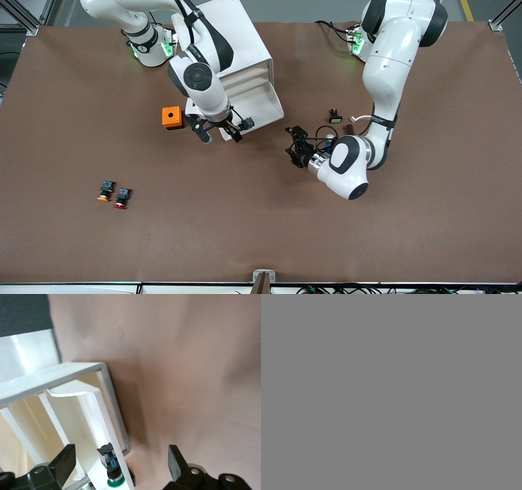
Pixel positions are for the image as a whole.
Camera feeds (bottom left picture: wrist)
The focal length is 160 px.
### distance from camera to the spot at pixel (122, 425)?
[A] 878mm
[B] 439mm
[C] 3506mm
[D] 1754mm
[B]

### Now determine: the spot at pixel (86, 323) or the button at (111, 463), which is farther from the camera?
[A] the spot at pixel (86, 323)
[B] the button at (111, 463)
[A]

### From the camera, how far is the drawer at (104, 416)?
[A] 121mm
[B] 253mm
[B]

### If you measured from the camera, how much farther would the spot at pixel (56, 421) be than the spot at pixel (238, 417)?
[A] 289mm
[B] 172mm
[B]

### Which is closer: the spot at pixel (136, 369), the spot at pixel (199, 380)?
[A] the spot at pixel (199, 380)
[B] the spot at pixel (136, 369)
[A]

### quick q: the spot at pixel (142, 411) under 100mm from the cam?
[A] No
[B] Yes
[A]

